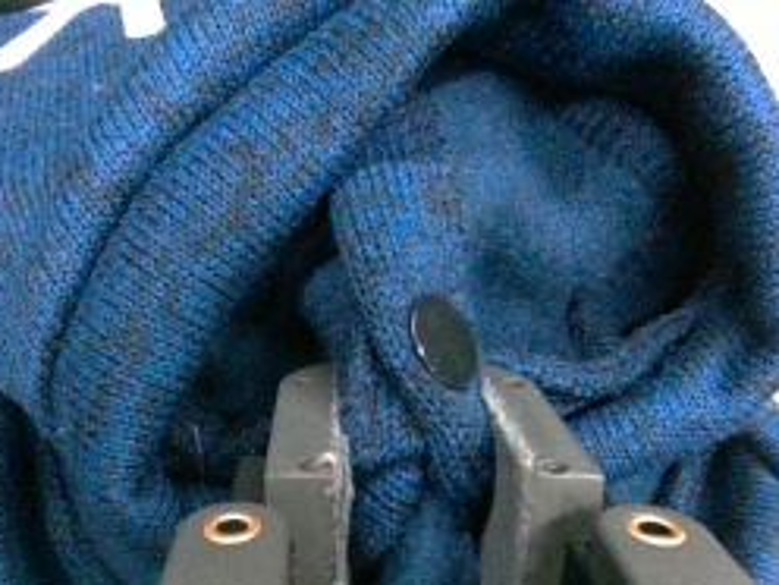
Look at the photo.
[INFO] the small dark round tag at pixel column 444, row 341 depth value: 8.9 cm
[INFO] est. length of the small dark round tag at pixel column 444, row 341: 1.3 cm
